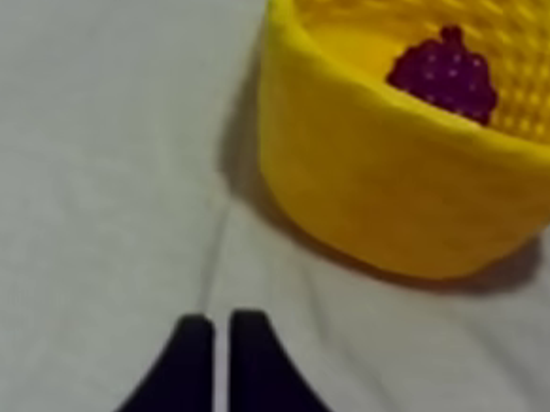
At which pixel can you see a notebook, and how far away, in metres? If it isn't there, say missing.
missing

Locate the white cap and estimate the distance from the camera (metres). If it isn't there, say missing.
missing

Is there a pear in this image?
No

